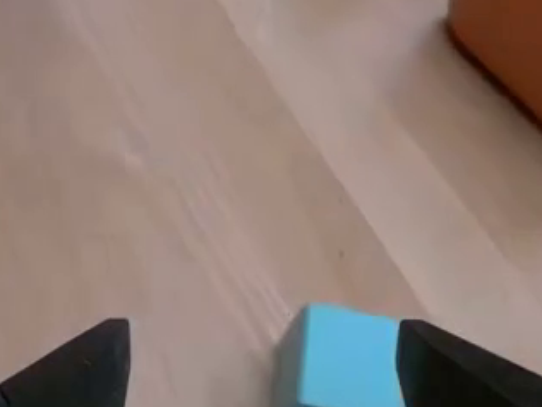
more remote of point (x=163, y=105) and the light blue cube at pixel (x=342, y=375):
Point (x=163, y=105)
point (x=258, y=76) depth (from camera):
25.3 cm
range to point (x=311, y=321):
15.4 cm
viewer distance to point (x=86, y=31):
24.4 cm
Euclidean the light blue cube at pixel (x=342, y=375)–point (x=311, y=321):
1.6 cm
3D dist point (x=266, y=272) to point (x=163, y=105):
8.4 cm
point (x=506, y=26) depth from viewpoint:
27.2 cm
